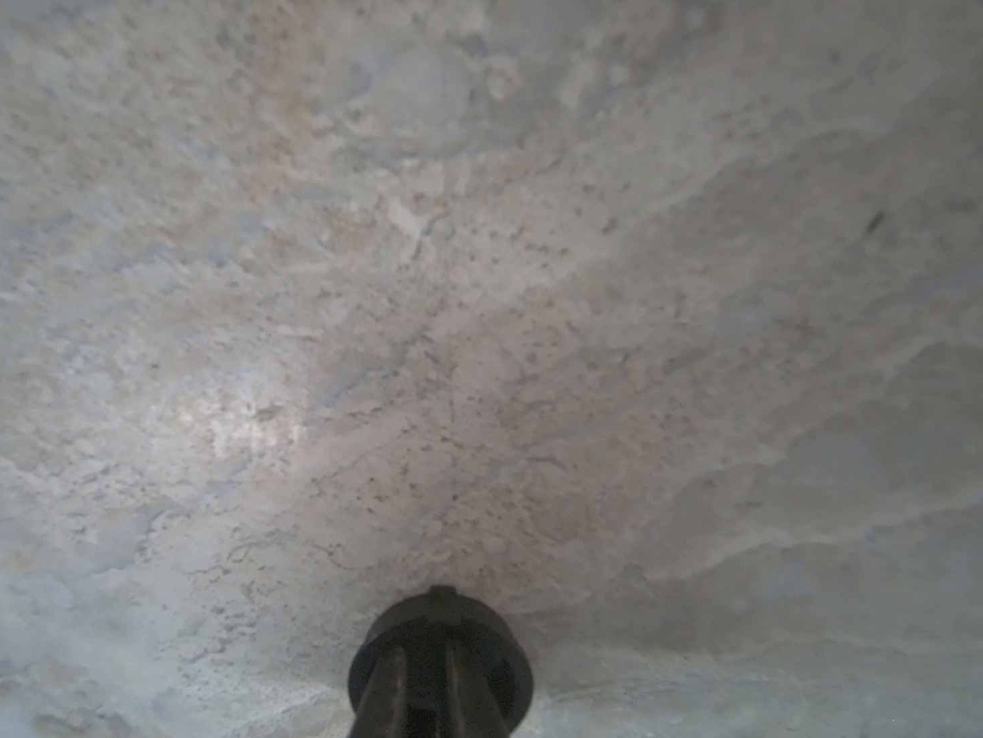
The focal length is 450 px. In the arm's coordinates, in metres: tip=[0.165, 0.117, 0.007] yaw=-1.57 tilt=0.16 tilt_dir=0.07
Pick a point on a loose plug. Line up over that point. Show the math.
Loose plug: at (439, 619)
Going straight down, the gripper lands at: (426, 655)
Offset right in the image ≈ 0.002 m
Offset up in the image ≈ 0.012 m
Image right, in the arm's axes = (cos(yaw), sin(yaw)) = (cos(-1.57), sin(-1.57)) = (0.001, -1.000)
Image up, in the arm's axes = (-sin(yaw), cos(yaw)) = (1.000, 0.001)
Move = offset right × image right + offset up × image up = 0.002 × (0.001, -1.000) + 0.012 × (1.000, 0.001) = (0.012, -0.002) m
Target = tip + move = (0.165, 0.117) + (0.012, -0.002) = (0.177, 0.115) m
Length of the move = √(0.012² + (-0.002)²) = 0.012 m
Lined up to begin with (within 0.02 m)? 0.012 < 0.02, so yes
